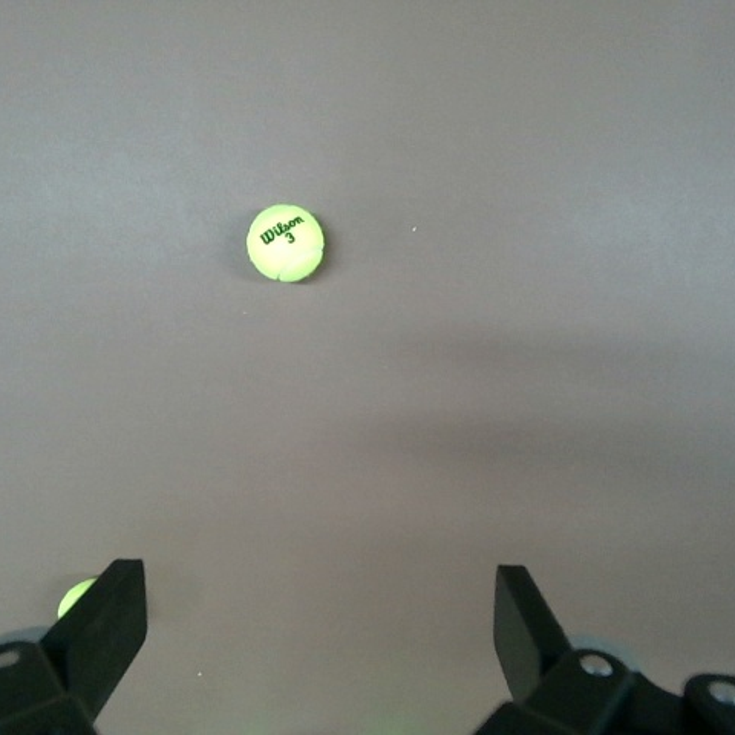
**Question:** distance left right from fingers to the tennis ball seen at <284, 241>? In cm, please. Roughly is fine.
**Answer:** Looks like 5cm to the left.

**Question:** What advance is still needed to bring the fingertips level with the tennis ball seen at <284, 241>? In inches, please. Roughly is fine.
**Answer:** 14in along the approach axis.

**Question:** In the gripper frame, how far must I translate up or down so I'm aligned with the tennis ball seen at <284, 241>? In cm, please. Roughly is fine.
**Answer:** Move 15cm up.

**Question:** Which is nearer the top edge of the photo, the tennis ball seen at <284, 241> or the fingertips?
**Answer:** The tennis ball seen at <284, 241> is nearer the top of the photo than the fingertips.

